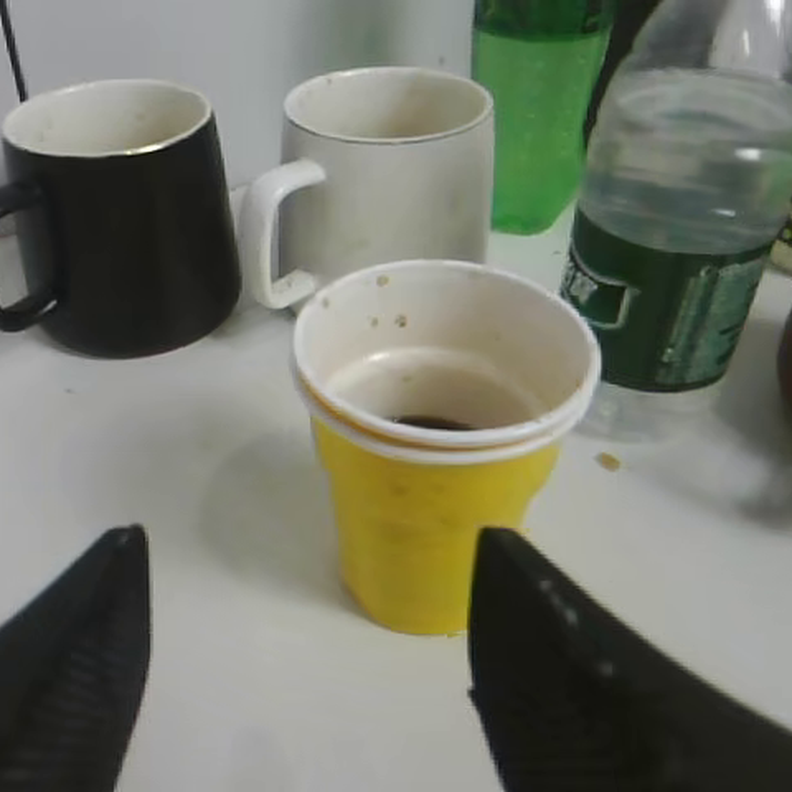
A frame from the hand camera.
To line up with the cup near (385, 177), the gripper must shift right.
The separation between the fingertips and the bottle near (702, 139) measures 181 millimeters.
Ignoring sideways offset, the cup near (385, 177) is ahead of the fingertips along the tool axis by 196 millimeters.
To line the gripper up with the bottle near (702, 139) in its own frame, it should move 110 millimeters right and 54 millimeters up.
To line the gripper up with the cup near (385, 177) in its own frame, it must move 35 millimeters up.
